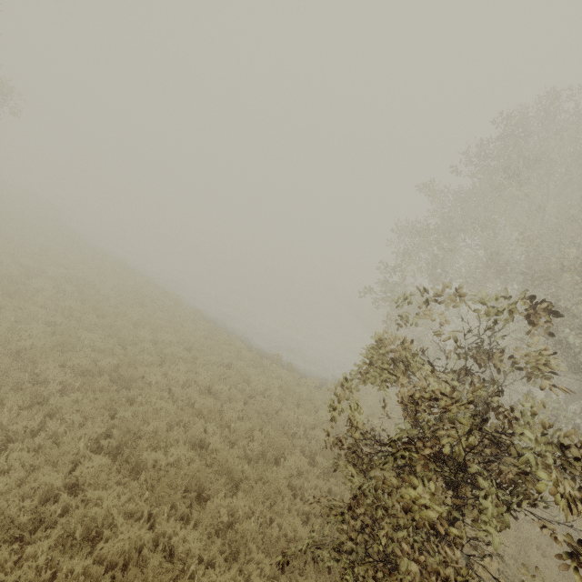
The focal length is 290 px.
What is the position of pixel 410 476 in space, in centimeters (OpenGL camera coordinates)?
(119, -184, -289)

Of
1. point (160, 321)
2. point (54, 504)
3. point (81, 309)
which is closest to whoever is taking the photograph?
point (54, 504)

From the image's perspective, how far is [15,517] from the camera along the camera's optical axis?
4359 mm

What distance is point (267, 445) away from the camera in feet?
26.0

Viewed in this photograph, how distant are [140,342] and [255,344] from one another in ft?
21.9

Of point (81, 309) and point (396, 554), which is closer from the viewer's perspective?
point (396, 554)

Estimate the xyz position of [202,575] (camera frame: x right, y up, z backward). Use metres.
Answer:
(-1.49, -4.78, -4.89)

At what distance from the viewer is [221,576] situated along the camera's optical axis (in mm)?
4516

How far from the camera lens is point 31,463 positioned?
5332mm

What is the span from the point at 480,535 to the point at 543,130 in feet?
54.3

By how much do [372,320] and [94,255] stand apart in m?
32.7

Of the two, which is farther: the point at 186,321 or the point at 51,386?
the point at 186,321

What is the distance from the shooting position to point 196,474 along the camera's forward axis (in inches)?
249

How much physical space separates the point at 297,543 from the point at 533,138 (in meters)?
16.3

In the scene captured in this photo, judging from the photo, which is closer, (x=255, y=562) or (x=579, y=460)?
(x=579, y=460)

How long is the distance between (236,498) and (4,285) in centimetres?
1152

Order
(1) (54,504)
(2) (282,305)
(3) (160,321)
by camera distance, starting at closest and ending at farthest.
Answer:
(1) (54,504), (3) (160,321), (2) (282,305)

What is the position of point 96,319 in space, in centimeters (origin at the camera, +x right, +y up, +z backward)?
(-726, -107, -1088)

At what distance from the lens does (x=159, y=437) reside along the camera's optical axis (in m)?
6.95
